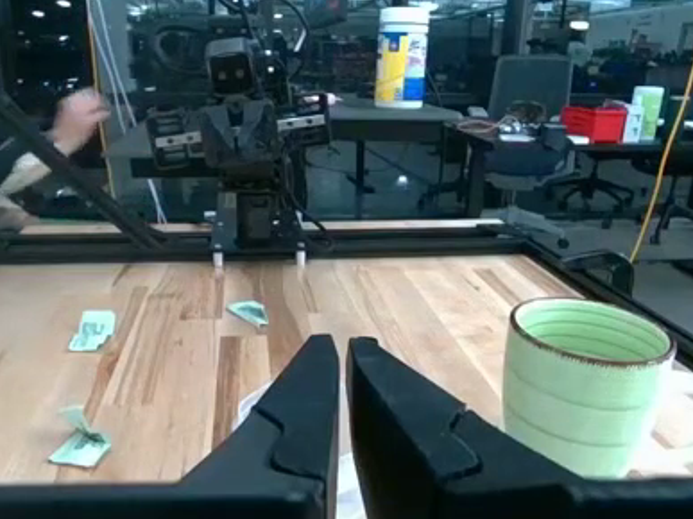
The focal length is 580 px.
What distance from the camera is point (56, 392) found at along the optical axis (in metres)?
0.433

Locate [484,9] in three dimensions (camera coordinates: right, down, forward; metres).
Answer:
(0.894, -1.643, 3.897)

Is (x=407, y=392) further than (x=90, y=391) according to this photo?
No

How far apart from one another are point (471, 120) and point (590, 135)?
1.862ft

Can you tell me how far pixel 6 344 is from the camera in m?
0.498

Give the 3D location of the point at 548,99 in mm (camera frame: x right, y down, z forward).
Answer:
(1003, -803, 3000)

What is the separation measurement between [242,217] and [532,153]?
2.395 meters

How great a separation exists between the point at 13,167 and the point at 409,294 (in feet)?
1.756

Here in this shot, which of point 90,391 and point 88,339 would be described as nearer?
point 90,391

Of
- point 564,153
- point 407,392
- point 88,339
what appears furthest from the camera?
point 564,153

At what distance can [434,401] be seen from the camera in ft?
0.259

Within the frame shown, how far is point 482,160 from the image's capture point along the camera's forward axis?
2.862 meters

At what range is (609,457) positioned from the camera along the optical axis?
0.337 m

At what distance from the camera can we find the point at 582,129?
273.8 cm

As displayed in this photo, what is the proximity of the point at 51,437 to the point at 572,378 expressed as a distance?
0.334 metres

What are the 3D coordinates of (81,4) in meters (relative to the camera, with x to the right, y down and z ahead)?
(-1.575, -1.516, 3.291)

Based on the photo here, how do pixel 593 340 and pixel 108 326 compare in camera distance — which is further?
pixel 108 326

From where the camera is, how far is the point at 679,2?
4.023 metres

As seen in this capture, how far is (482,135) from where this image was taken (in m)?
2.779

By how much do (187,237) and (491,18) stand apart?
369.1 centimetres

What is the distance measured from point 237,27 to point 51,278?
362mm

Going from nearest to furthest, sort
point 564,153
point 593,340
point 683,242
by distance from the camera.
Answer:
point 593,340 < point 564,153 < point 683,242

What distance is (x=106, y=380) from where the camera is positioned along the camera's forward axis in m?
0.455
